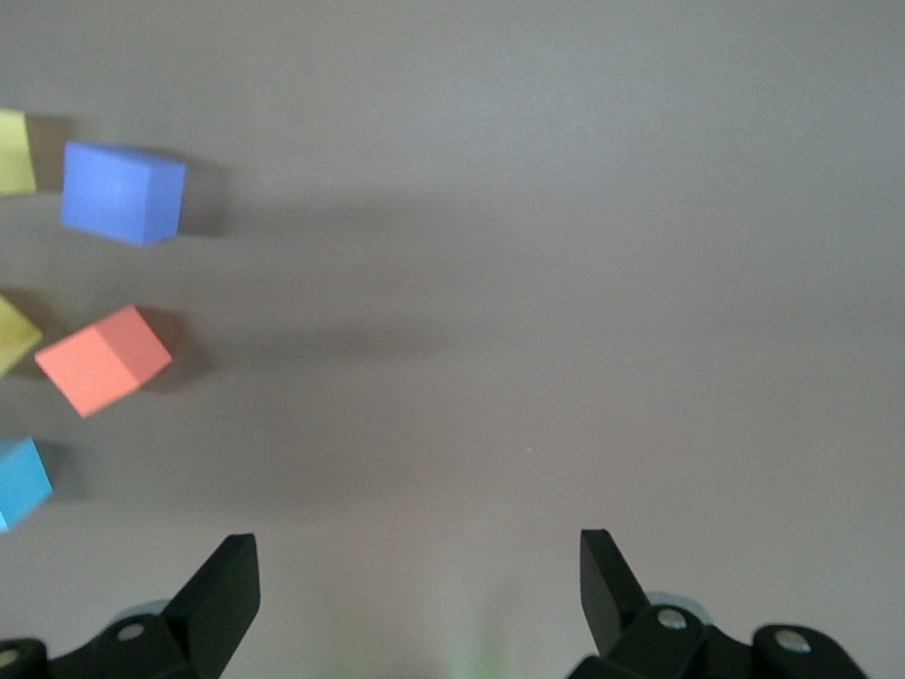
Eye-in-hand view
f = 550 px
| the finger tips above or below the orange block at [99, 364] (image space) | below |
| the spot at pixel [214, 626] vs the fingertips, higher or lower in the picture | lower |
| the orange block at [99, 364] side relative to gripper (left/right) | left |
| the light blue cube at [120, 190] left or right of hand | left |
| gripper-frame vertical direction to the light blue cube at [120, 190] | up |
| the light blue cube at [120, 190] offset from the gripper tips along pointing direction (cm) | 26 |
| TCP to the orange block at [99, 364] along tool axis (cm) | 28 |
